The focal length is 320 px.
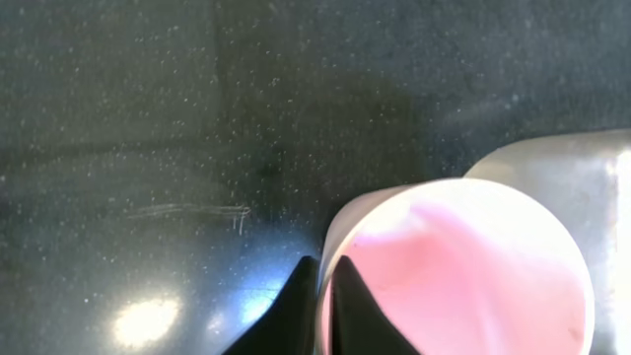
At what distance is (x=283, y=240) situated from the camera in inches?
6.33

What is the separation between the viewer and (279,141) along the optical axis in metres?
0.158

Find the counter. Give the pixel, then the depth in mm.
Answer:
(117, 117), 141 mm

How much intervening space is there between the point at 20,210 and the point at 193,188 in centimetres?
7.0

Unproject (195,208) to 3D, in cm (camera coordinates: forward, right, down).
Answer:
(15.0, -5.3, 1.4)

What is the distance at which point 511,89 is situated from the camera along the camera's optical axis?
0.191 meters

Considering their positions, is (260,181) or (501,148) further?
(501,148)

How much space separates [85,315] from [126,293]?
19 millimetres

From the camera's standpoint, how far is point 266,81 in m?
0.156

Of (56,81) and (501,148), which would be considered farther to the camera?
(501,148)

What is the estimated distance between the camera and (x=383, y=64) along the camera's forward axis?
0.559 feet

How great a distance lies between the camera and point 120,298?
0.471 ft

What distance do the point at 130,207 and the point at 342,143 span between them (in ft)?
0.345

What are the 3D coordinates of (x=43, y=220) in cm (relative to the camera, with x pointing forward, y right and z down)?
(13.5, -11.3, 1.8)

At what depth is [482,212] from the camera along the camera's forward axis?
120 mm

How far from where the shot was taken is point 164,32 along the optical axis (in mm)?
144

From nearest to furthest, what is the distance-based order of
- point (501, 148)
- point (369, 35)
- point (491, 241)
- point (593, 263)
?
point (491, 241) < point (369, 35) < point (501, 148) < point (593, 263)

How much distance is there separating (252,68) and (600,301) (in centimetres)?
27.2
